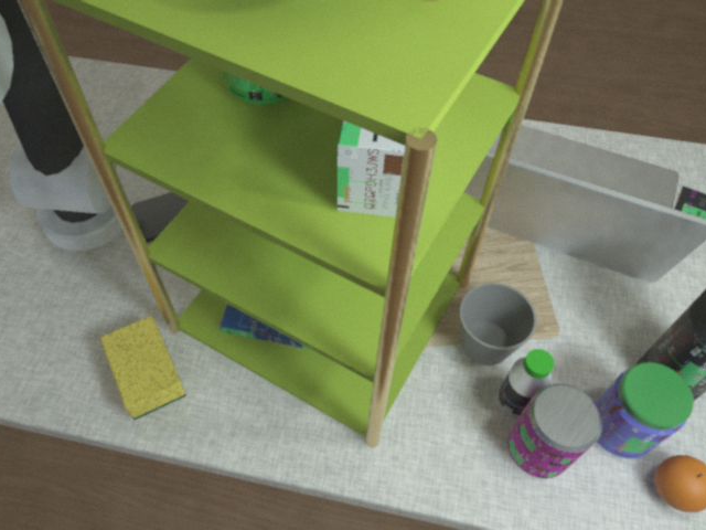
**Question:** Distance of the laptop at pixel [590, 208] relative to the jar at pixel [643, 410]?
**Answer:** approximately 9.4 inches

**Question:** Judging by depth only, is the jar at pixel [643, 410] nearer to the viewer than the surface at [475, 177]? (Y/N)
**Answer:** Y

**Question:** How far does the camera sit from the can at pixel [554, 431]?
**Answer:** approximately 26.7 inches

**Question:** Where along the depth axis is the surface at [534, 464], counting from the camera?
**Answer:** approximately 28.7 inches

